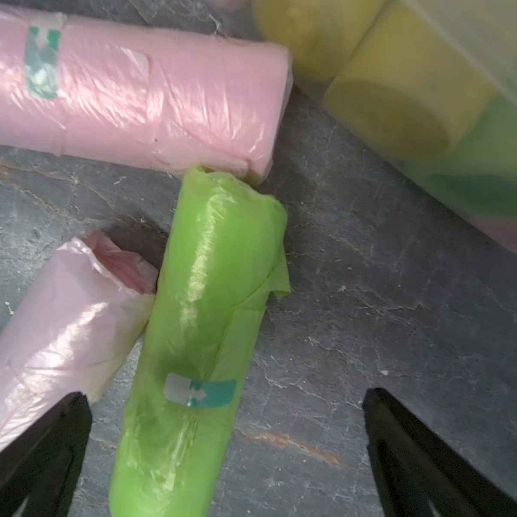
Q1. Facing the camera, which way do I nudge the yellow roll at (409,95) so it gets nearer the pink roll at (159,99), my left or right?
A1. right

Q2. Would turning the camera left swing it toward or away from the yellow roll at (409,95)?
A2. away from

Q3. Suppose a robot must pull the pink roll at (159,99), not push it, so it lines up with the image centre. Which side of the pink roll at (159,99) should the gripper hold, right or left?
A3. right

